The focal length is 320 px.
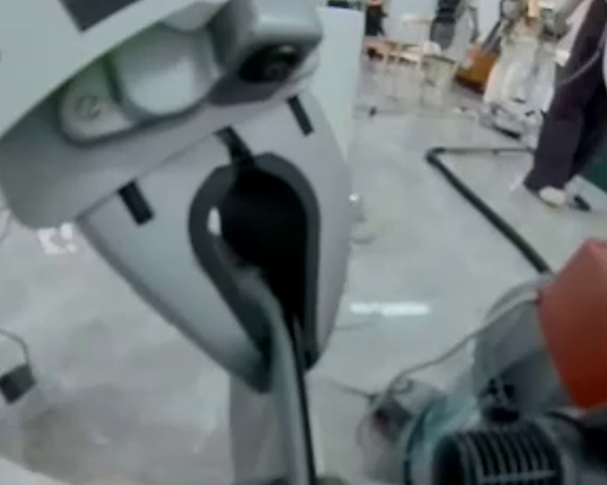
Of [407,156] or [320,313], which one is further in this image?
[407,156]

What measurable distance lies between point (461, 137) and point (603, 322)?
2114mm

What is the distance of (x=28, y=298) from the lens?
27.53 inches

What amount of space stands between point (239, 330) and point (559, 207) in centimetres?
170.0

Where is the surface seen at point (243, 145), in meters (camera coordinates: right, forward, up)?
(-0.021, 0.114, 0.034)

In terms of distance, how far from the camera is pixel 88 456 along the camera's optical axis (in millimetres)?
405

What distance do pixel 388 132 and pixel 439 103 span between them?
1438 mm

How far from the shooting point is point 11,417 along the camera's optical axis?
43.8 centimetres

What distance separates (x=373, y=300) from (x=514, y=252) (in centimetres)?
56.7

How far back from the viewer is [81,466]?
38.9 centimetres

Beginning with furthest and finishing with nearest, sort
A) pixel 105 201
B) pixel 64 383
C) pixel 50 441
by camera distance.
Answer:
pixel 64 383 → pixel 50 441 → pixel 105 201

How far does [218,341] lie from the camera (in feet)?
0.37

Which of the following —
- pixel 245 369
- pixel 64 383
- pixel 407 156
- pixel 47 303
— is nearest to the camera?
pixel 245 369

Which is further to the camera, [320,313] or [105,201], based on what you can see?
[320,313]

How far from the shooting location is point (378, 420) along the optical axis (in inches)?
18.13

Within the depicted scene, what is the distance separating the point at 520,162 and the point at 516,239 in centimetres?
104.2

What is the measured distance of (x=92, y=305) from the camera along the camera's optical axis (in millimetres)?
688

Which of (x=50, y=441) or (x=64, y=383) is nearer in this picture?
(x=50, y=441)

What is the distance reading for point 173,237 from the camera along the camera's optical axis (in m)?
0.10

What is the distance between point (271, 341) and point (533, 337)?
0.19 metres

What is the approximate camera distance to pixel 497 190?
1.33m

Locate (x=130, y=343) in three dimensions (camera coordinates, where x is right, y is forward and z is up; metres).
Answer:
(-0.368, 0.604, -0.199)

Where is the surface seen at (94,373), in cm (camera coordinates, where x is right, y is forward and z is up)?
(-42.6, 54.0, -24.4)
